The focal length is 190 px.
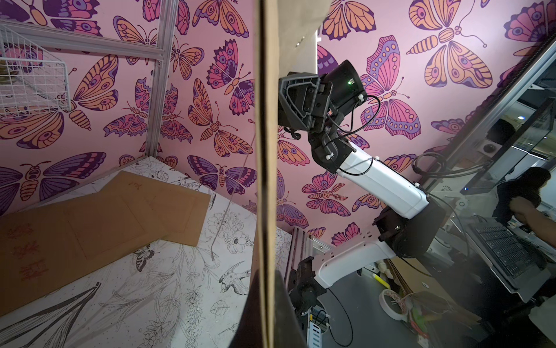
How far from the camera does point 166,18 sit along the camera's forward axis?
654mm

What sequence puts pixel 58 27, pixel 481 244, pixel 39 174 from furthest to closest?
pixel 39 174, pixel 481 244, pixel 58 27

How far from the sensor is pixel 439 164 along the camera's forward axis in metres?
0.60

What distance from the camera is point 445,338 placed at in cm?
67.5

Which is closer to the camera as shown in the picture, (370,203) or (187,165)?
(370,203)

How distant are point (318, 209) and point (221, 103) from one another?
0.55m

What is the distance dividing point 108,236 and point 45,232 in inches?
4.94

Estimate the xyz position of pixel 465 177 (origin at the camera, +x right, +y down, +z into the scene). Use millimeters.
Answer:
(490, 16, 485)

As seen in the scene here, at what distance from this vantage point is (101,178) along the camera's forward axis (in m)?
0.67

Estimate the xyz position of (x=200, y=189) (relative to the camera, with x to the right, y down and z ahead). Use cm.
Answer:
(-28.6, 7.4, 81.9)

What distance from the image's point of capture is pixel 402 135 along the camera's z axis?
0.62m

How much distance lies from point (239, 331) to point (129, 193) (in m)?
0.76

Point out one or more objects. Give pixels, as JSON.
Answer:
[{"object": "string", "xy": [231, 198]}]

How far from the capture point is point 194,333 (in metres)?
0.45

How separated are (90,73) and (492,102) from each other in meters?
1.10

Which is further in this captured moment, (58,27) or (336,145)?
(58,27)

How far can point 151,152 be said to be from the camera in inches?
34.50

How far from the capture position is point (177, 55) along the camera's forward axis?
713 millimetres
